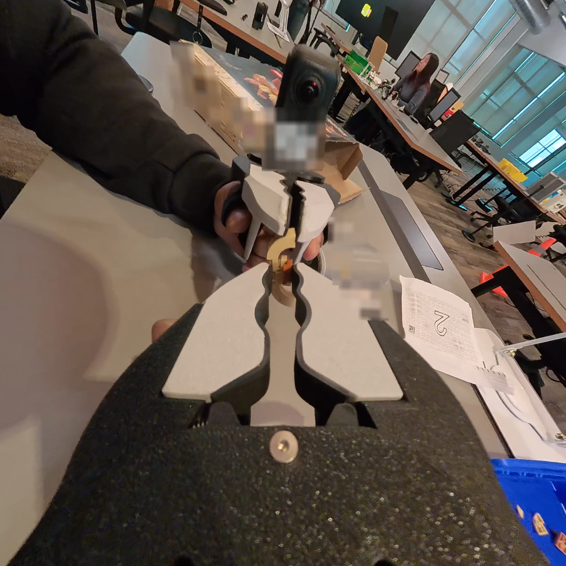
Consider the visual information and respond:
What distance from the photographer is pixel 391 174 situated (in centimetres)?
76.3

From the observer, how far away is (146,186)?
10.28 inches

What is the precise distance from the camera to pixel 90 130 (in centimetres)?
24.0

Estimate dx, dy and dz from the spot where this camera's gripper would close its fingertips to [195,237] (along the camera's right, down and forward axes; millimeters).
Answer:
(-105, -45, 140)

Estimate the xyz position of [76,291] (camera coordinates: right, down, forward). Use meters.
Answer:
(-0.173, 0.007, 0.199)

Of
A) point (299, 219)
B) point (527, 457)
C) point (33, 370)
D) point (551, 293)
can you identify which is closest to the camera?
point (299, 219)

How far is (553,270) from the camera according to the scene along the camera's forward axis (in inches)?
63.54

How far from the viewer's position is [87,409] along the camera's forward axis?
16.3 cm

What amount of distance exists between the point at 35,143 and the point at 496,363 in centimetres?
202.3

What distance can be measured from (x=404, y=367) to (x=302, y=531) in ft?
0.160

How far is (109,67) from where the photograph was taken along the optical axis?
237mm

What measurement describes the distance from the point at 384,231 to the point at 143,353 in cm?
53.5

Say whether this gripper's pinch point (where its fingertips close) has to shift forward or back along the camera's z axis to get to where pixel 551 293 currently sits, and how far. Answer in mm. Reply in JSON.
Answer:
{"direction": "forward", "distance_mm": 1145}

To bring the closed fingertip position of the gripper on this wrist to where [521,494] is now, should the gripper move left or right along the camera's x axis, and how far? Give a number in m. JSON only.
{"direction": "right", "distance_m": 0.280}

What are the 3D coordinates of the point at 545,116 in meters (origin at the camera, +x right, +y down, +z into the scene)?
(5.510, -3.487, 4.985)

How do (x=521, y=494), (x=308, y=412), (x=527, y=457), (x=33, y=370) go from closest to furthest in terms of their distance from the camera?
(x=33, y=370), (x=308, y=412), (x=521, y=494), (x=527, y=457)

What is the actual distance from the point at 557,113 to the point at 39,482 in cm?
824.7

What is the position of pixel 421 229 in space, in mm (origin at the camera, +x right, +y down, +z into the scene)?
(359, -140, 618)

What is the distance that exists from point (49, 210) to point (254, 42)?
5.660 ft

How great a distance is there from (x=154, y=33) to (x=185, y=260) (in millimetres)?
2097

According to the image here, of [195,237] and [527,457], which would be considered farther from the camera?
[527,457]

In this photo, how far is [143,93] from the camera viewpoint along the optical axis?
0.256 metres

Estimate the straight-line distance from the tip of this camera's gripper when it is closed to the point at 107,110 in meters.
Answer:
0.257

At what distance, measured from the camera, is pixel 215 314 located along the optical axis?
0.294 ft

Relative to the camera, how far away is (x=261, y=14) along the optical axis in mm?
1437

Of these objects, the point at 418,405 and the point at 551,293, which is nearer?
the point at 418,405
